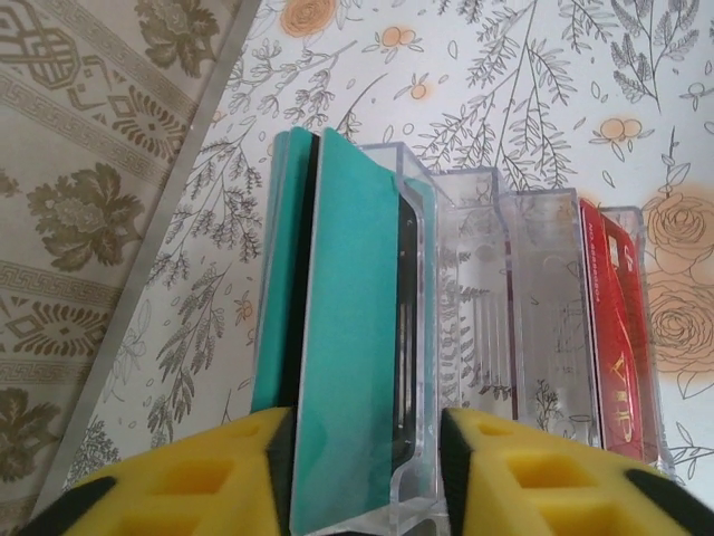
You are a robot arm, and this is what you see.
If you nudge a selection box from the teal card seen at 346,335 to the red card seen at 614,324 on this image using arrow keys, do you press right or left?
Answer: Right
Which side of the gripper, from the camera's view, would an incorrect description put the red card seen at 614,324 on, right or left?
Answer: Left
